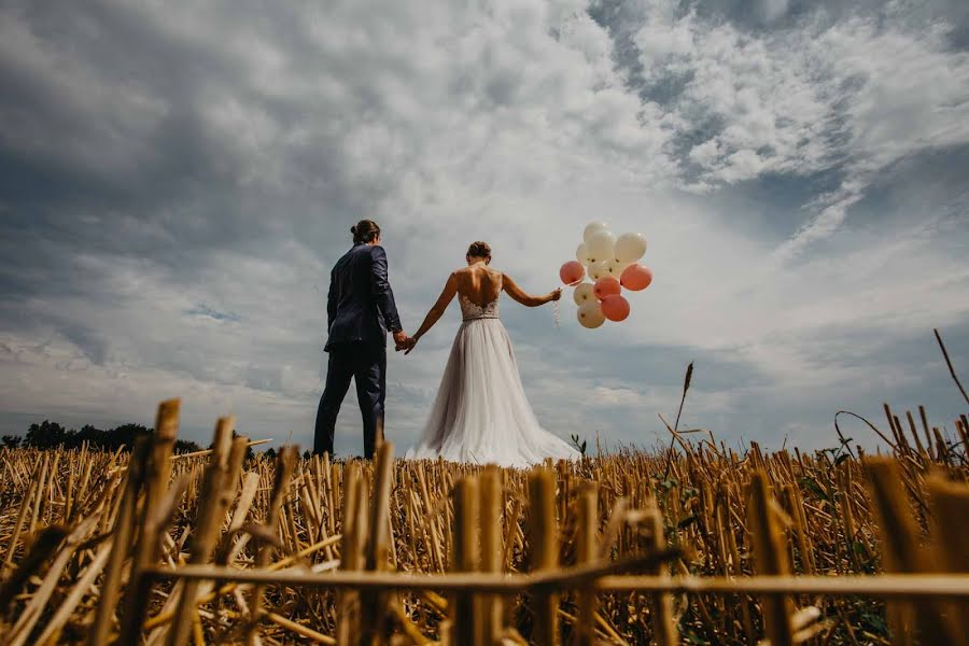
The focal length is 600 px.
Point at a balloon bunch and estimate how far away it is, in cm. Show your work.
Position in the image: (605, 274)
Opposite edges: (589, 327), (619, 236)
Apparent size = √((619 - 589)² + (327 - 236)²) = 96 px
Physical size ≈ 75.0 cm
Depth = focal length · physical size / apparent size = 600 · 75.0 / 96 = 468.8 cm
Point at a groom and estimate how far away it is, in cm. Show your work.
Position in the image: (359, 338)
Opposite edges: (331, 454), (369, 220)
Apparent size = √((369 - 331)² + (454 - 220)²) = 237 px
Physical size ≈ 166.0 cm
Depth = focal length · physical size / apparent size = 600 · 166.0 / 237 = 420.3 cm
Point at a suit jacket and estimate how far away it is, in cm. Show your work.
Position in the image: (361, 298)
Opposite edges: (359, 340), (364, 244)
Apparent size = √((364 - 359)² + (340 - 244)²) = 96 px
Physical size ≈ 67.8 cm
Depth = focal length · physical size / apparent size = 600 · 67.8 / 96 = 423.8 cm
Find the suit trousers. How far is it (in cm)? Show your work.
Position in the image: (366, 393)
Opposite edges: (331, 455), (364, 343)
Apparent size = √((364 - 331)² + (455 - 343)²) = 117 px
Physical size ≈ 80.3 cm
Depth = focal length · physical size / apparent size = 600 · 80.3 / 117 = 411.8 cm
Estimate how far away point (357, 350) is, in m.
4.138
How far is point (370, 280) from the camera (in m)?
4.218
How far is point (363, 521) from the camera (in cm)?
110.8
